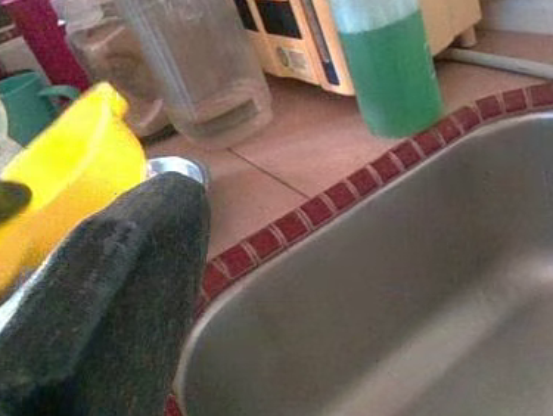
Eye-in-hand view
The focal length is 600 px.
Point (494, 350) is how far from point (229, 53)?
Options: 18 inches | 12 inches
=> 12 inches
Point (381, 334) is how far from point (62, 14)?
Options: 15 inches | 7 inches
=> 15 inches
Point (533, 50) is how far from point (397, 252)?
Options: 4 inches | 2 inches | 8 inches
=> 8 inches
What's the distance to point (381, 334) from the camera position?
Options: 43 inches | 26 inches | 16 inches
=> 16 inches
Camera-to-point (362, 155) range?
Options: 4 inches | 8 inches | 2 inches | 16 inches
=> 16 inches
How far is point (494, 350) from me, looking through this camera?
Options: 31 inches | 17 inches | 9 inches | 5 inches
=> 17 inches
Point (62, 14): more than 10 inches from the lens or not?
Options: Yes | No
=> Yes
